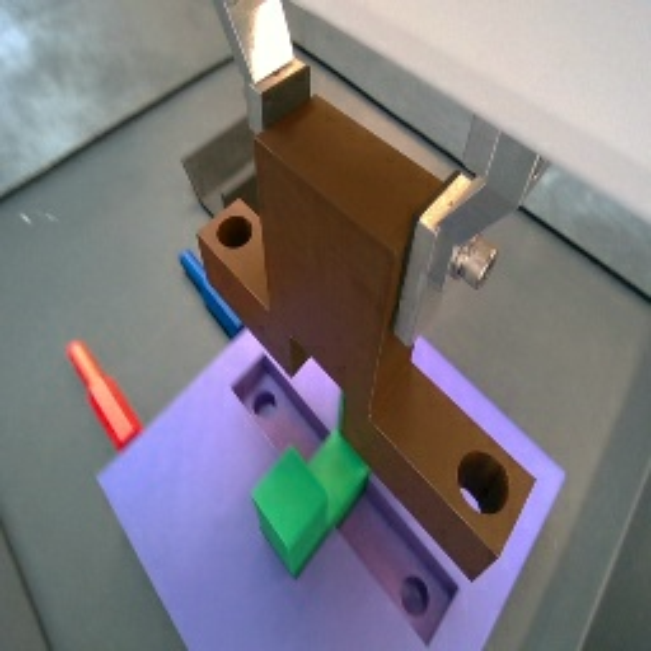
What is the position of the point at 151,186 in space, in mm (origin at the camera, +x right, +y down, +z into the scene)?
(-203, -130, 484)

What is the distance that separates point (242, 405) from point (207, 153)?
26.6cm

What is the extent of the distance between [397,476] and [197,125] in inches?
19.15

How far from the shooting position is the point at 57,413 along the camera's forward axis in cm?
35.1

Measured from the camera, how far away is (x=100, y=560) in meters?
0.298

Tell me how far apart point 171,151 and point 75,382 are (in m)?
0.260

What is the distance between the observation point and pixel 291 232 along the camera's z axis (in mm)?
148

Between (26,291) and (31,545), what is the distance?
8.16 inches

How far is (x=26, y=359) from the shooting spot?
0.376m

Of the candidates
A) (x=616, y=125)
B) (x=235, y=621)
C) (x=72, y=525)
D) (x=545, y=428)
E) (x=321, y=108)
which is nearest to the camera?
(x=616, y=125)

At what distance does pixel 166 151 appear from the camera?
0.513 m

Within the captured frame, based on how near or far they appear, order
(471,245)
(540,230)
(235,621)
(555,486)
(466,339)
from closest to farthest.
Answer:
(471,245) → (235,621) → (555,486) → (466,339) → (540,230)

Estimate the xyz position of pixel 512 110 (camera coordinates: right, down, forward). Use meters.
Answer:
(0.032, -0.027, 0.064)

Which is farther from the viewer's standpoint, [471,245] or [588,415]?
[588,415]

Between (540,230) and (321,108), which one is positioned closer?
(321,108)

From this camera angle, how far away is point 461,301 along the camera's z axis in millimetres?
407

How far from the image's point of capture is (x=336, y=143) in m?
0.138

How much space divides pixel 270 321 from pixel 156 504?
13.8 cm

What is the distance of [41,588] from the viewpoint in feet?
0.950

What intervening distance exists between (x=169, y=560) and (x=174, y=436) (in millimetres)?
64

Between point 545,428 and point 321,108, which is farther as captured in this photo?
point 545,428

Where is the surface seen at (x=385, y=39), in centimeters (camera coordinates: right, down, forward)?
(1.3, -4.2, 7.6)

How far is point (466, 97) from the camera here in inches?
2.74
